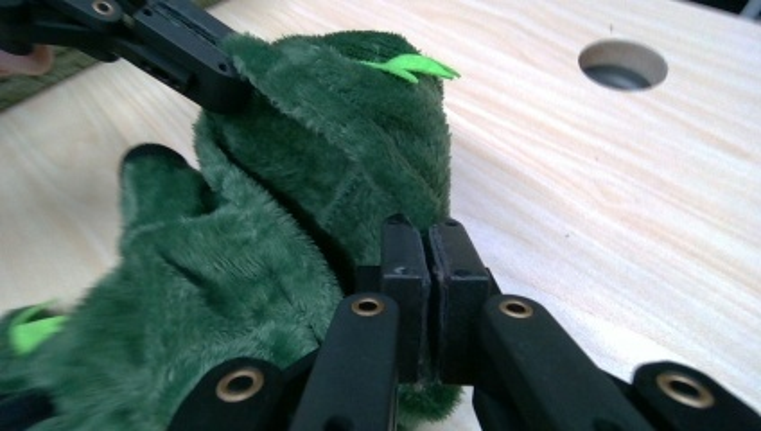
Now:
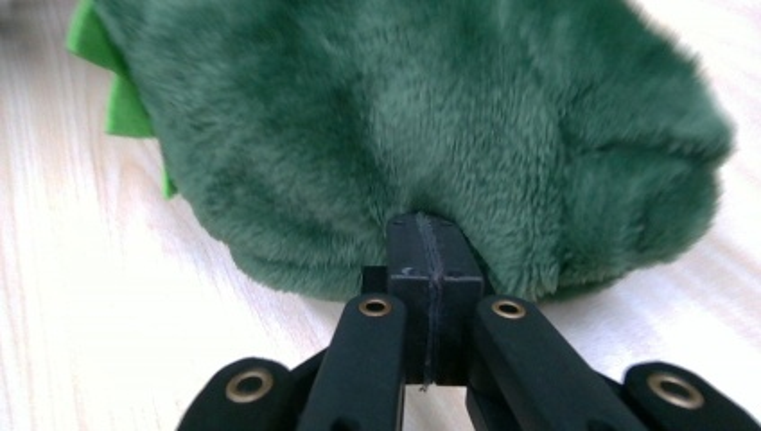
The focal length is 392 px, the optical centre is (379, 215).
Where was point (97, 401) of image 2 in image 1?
out of view
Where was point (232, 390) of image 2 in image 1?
on the gripper
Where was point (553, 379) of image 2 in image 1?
on the gripper
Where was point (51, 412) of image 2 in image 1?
out of view
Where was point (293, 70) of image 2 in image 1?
moved
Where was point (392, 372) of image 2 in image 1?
on the gripper
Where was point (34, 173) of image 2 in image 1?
out of view
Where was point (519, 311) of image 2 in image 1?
on the gripper
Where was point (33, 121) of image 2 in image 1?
out of view
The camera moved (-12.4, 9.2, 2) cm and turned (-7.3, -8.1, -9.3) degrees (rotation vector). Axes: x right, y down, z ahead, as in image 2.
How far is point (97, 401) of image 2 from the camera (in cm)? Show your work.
In image 1: out of view, so can't triangulate
Depth by eye ≈ 12.5 cm
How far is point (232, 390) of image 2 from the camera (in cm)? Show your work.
In image 1: it moves with the camera, so can't triangulate
Depth by eye ≈ 5.4 cm
